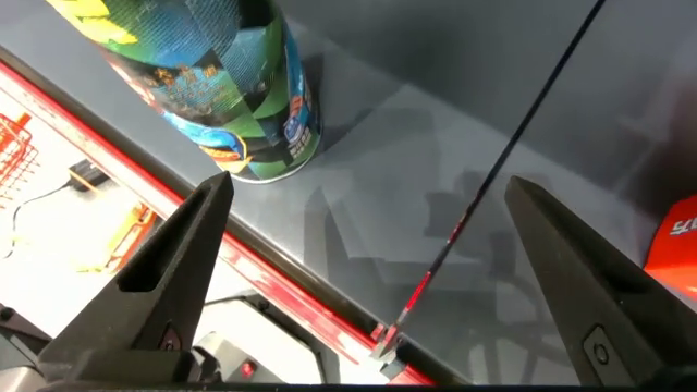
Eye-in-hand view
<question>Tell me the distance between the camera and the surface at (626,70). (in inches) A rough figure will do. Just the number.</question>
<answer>8</answer>
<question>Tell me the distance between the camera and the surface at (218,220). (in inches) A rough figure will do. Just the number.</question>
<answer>4</answer>
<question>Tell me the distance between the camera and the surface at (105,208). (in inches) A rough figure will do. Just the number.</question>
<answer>47</answer>
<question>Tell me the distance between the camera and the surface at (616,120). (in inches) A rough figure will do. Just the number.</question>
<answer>8</answer>
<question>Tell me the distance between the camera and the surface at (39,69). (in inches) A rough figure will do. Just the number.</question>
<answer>9</answer>
